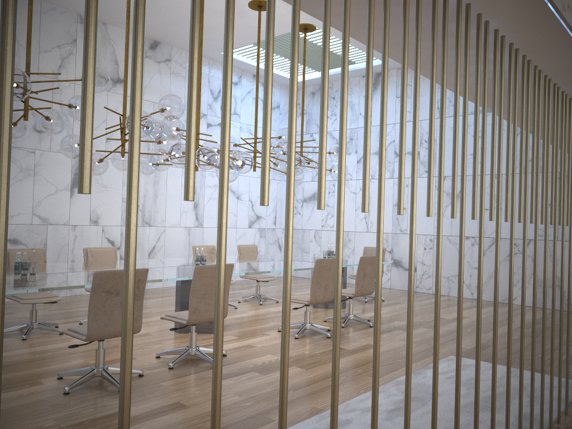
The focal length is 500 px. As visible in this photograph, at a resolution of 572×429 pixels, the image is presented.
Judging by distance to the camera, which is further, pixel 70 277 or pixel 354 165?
pixel 354 165

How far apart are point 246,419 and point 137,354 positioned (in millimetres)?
2021

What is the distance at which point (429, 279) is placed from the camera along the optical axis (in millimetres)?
10592

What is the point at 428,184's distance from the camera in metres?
1.99

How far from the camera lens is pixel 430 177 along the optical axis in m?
1.99

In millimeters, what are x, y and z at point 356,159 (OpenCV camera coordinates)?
(1689, -1325, 11933)

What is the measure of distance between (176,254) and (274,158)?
4237 millimetres

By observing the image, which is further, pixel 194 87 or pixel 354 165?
pixel 354 165

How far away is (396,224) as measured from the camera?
1116 cm

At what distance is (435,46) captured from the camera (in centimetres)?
200

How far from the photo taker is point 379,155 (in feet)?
5.61

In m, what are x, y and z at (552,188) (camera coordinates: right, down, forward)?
(1.84, -0.18, 3.43)

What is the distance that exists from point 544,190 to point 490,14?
132 cm

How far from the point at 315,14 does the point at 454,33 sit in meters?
0.80

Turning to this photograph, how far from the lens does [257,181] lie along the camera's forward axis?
12.2 metres

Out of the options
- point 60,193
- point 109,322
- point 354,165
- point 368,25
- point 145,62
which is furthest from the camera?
point 354,165

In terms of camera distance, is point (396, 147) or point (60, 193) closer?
point (60, 193)

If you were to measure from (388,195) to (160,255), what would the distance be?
521 centimetres

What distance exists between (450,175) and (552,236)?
2292 mm

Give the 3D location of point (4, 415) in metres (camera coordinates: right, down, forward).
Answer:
(-1.98, 1.42, 3.50)

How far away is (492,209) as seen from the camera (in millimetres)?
2525

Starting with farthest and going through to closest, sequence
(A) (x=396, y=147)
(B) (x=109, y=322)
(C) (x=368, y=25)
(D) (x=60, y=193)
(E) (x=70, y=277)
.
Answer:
(A) (x=396, y=147)
(D) (x=60, y=193)
(E) (x=70, y=277)
(B) (x=109, y=322)
(C) (x=368, y=25)

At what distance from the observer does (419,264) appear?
10.8 metres
